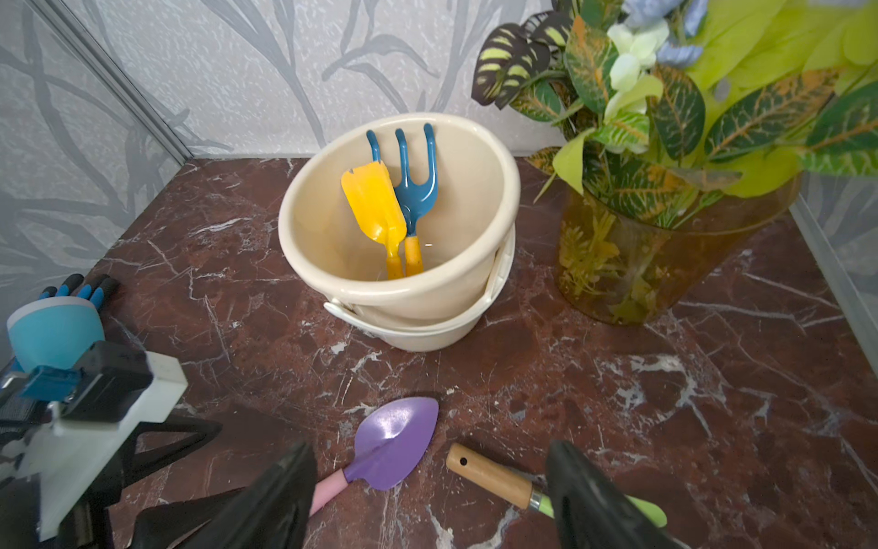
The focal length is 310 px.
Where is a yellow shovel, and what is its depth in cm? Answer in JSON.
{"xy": [367, 185], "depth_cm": 33.6}
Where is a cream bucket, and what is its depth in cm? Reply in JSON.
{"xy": [464, 229], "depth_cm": 41.0}
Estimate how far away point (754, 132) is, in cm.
21.1
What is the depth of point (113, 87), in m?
0.622
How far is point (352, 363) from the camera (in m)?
0.394
